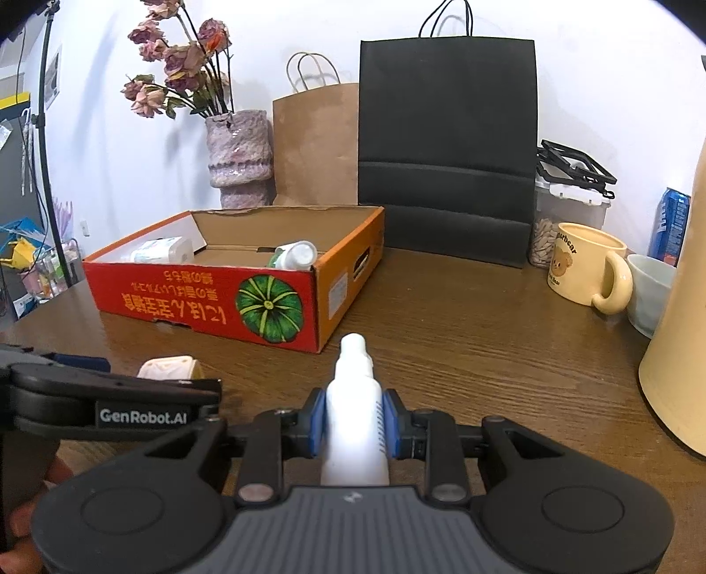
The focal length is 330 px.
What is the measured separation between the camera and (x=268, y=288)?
23.3cm

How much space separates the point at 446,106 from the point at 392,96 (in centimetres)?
8.0

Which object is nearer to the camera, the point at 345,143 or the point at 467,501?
the point at 467,501

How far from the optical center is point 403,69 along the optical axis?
1.165 ft

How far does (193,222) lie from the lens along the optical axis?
0.49m

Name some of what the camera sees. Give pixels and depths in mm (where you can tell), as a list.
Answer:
- black paper bag [446,146]: 385 mm
- brown paper bag [316,146]: 509 mm
- yellow bear mug [582,269]: 301 mm
- large cream container [680,345]
- white spray bottle [355,397]: 131 mm
- pale bowl [651,287]

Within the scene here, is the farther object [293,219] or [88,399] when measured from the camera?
[293,219]

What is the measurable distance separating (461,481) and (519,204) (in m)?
0.41

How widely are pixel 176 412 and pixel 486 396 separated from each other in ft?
0.62

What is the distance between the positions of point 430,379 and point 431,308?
0.347 ft

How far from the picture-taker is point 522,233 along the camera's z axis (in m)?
0.39

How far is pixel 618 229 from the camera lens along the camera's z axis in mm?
406

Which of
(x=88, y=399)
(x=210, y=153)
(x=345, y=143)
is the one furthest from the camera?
(x=210, y=153)

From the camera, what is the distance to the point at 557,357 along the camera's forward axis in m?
0.24

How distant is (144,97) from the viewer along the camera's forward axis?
423 millimetres

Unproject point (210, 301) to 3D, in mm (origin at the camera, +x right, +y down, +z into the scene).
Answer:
(-121, -15, 258)

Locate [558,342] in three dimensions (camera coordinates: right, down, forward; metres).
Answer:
(0.185, 0.021, 0.257)

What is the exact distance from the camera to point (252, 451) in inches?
2.78
